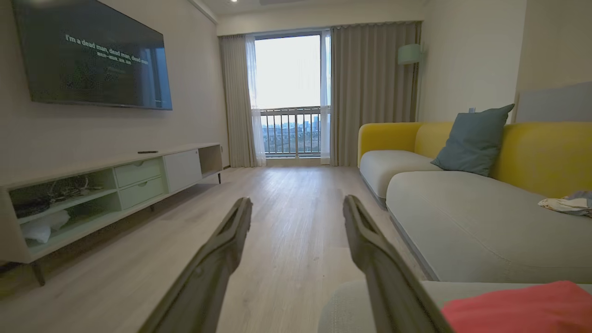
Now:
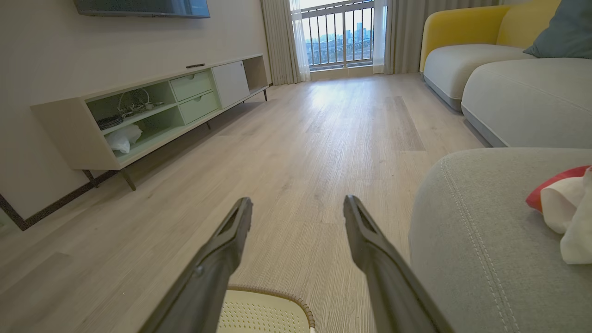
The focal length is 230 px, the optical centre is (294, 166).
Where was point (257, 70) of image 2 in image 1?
[212, 157]
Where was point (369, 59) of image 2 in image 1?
[317, 153]
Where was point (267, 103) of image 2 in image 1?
[220, 186]
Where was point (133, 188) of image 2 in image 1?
[41, 282]
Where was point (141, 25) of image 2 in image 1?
[99, 112]
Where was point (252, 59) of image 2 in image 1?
[209, 148]
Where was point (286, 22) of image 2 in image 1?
[247, 117]
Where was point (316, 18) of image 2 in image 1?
[273, 117]
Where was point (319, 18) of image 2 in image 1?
[275, 117]
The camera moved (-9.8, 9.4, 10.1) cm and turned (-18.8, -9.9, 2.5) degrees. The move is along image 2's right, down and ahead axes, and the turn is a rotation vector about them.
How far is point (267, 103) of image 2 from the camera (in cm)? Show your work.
Same point in image 1: (220, 186)
Lens distortion: small
Corrected for the turn = (220, 186) rotated by (18.8, 9.9, -2.5) degrees = (260, 112)
Shift in y = 112 - 103 = 9 px, too small to triangulate
Estimated depth ≈ 254.1 cm
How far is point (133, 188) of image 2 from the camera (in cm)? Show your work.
Same point in image 1: (41, 282)
Lens distortion: too large to triangulate
Estimated depth ≈ 121.9 cm
